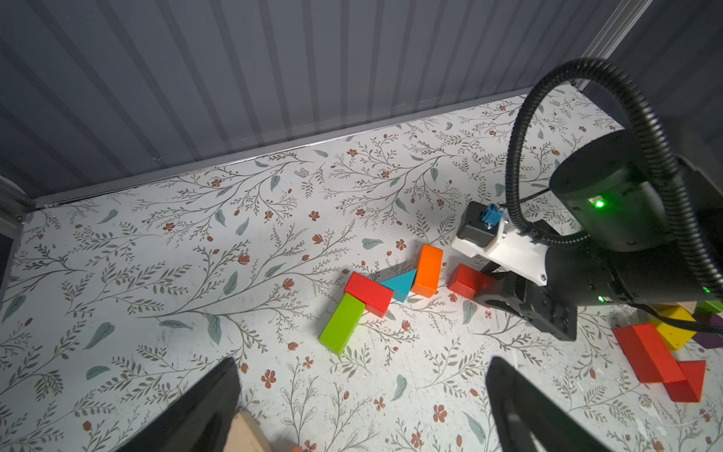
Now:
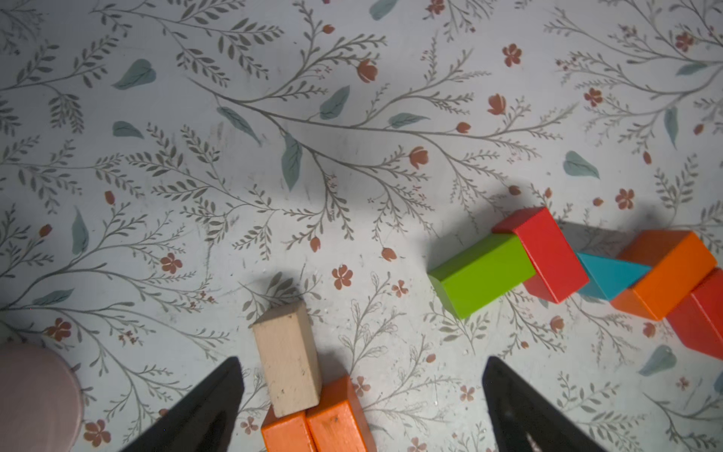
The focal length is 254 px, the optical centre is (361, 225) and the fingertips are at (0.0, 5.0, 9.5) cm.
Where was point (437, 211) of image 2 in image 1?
[310, 305]
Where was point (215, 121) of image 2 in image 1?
[160, 331]
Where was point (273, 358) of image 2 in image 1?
out of view
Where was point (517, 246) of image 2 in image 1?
[350, 297]
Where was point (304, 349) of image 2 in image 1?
[258, 445]
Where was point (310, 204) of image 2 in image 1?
[234, 345]
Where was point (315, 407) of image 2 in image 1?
out of view
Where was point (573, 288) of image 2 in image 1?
[387, 300]
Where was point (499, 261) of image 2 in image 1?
[343, 309]
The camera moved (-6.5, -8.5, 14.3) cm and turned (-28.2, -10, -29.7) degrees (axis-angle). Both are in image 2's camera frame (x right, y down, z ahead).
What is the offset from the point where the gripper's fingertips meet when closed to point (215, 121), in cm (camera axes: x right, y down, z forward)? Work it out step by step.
In image 1: (160, 331)
Lens distortion: small, but non-square pixels can throw off triangulation
Estimated depth ≈ 19.1 cm
Right of the camera ≈ -11.0 cm
Down from the camera ≈ -7.3 cm
From the fingertips = (right, down, depth) - fingertips = (-11.0, -7.3, 19.1) - (0.0, 5.0, 9.5) = (-11.0, -12.3, 9.6) cm
If I closed now, would that point be between the fingertips? no
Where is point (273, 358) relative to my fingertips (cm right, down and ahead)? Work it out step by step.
In image 1: out of view, so can't triangulate
Estimated depth ≈ 16.2 cm
Right of the camera ≈ -5.6 cm
Down from the camera ≈ 8.0 cm
From the fingertips = (right, down, depth) - fingertips = (-5.6, 8.0, 16.2) - (0.0, 5.0, 9.5) = (-5.6, 3.0, 6.7) cm
If I closed now, would that point be between the fingertips? no
